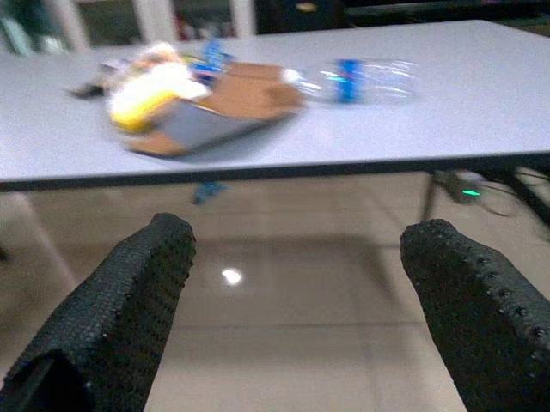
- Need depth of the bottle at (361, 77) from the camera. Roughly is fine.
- 41 cm
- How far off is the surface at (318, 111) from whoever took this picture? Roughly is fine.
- 42 cm
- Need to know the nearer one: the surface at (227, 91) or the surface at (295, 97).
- The surface at (295, 97)
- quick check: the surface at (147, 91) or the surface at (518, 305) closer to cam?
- The surface at (518, 305)
